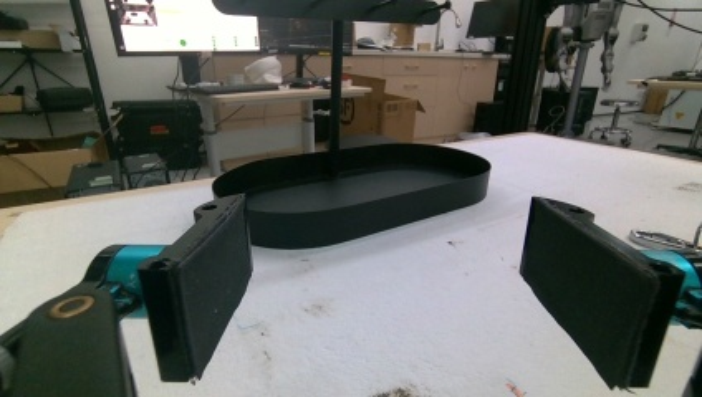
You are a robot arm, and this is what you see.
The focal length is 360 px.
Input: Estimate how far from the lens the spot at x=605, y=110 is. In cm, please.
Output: Roughly 370.3 centimetres.
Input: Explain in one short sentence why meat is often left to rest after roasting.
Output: Resting lets the juices redistribute so that less is lost when the meat is cut.
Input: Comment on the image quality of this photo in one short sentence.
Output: The photo is somewhat grainy and soft, with an overexposed screen in the background.
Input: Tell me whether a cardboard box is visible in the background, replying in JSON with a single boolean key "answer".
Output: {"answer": true}
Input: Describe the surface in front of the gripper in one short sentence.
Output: It is a flat white tabletop with some dark smudges and small specks on it.
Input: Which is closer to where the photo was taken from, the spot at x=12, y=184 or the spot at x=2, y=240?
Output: The spot at x=2, y=240.
